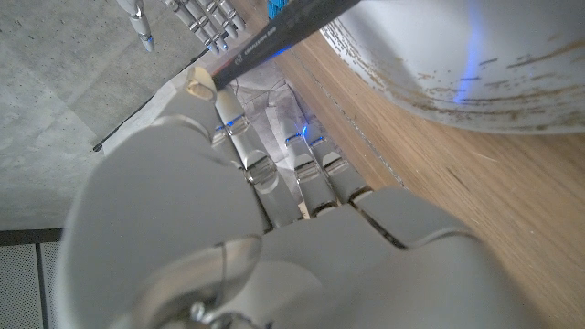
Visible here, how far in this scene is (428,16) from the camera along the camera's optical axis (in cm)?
9.9

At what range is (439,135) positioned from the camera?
158mm

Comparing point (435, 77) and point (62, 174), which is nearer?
point (435, 77)

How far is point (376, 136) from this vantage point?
280 millimetres

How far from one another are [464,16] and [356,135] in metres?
0.284

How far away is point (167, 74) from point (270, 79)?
480 mm

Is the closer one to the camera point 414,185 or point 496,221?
point 496,221

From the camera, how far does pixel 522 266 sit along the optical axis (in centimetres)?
16.4

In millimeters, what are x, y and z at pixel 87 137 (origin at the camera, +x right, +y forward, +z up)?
(-885, 903, 128)

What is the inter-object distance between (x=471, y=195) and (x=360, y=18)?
0.155m

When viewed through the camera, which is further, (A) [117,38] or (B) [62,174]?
(B) [62,174]

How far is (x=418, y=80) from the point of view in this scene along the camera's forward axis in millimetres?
127

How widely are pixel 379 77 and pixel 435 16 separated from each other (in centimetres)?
6.1

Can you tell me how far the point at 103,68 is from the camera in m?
0.743

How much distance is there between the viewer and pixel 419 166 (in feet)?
0.723

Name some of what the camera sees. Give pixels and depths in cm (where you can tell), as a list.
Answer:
- dish (430, 82): 11.9 cm
- dark brush handle (273, 37)

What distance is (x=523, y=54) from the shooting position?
2.92 inches

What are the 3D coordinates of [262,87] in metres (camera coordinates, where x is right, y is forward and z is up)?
(-0.091, 0.740, 0.272)
